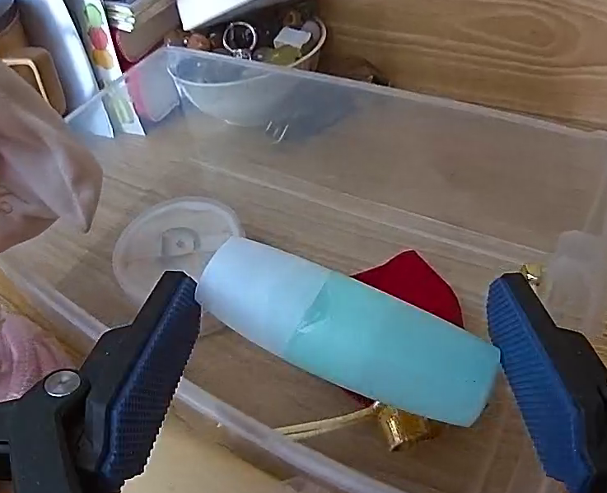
<question>When you look at this picture and think about how far things are from the camera, which would you say is nearer, the point at column 527, row 187 or the point at column 316, row 255?</question>
<answer>The point at column 527, row 187</answer>
<question>how far away is the point at column 99, row 113 from the camera in this shot</question>
<answer>33 centimeters</answer>
<question>Let me check the distance from the point at column 570, row 97 to the point at column 527, row 187.</question>
<answer>13 centimeters</answer>
<question>Report the point-to-point distance between the point at column 99, row 113 and the point at column 518, row 8.</question>
<answer>29 centimeters</answer>
<question>What's the z-distance of the point at column 518, row 8 from the camera?</question>
<answer>27 centimeters</answer>
<question>Camera distance of the point at column 464, row 276?</question>
<answer>24 centimeters</answer>
<question>The point at column 464, row 276 is how far from the point at column 316, row 255?</question>
<answer>7 centimeters</answer>
